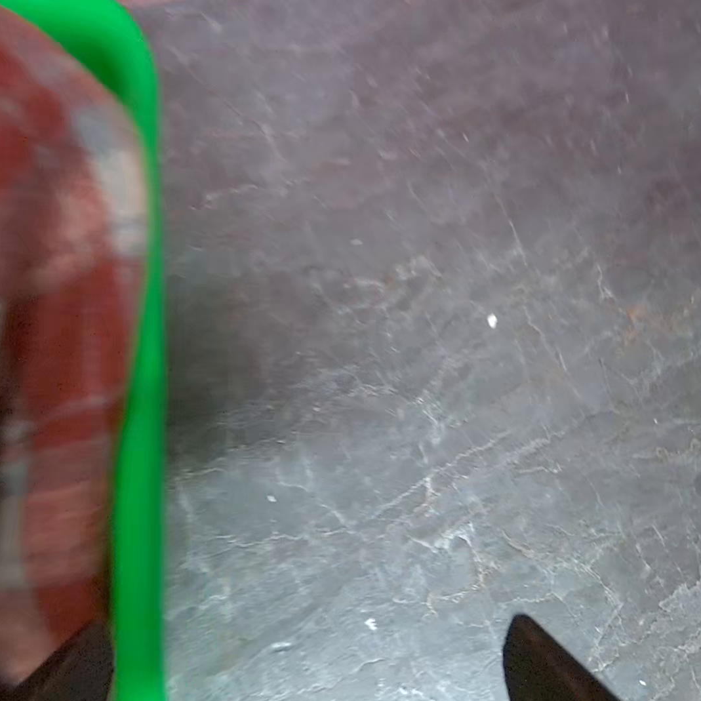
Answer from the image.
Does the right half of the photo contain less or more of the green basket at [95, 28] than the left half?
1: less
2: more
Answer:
1: less
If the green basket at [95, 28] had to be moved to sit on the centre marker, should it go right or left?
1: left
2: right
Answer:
2: right
